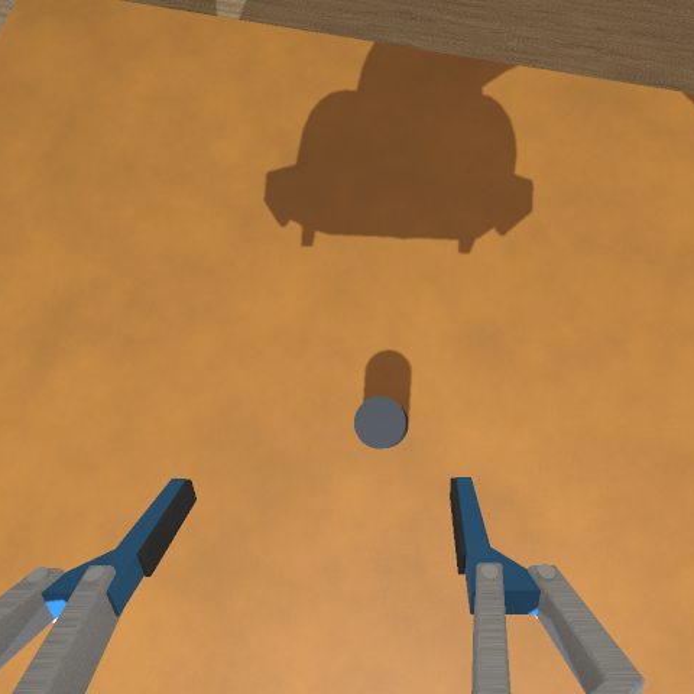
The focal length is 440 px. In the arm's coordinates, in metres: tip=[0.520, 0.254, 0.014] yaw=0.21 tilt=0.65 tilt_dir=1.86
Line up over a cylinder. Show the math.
Cylinder: pixel (380, 422)
Where the gripper would land if lowered vertically: (370, 470)
Offset right in the image ≈ 0.010 m
Offset up in the image ≈ 0.027 m
Image right, in the arm's axes = (cos(yaw), sin(yaw)) = (cos(0.21), sin(0.21)) = (0.978, 0.208)
Image up, in the arm's axes = (-sin(yaw), cos(yaw)) = (-0.208, 0.978)
Move = offset right × image right + offset up × image up = 0.010 × (0.978, 0.208) + 0.027 × (-0.208, 0.978) = (0.004, 0.028) m
Goal = tip + move = (0.520, 0.254) + (0.004, 0.028) = (0.524, 0.282) m
Distance to move = √(0.004² + 0.028²) = 0.028 m
Lined up already (within 0.02 m)? 0.028 ≥ 0.02, so no
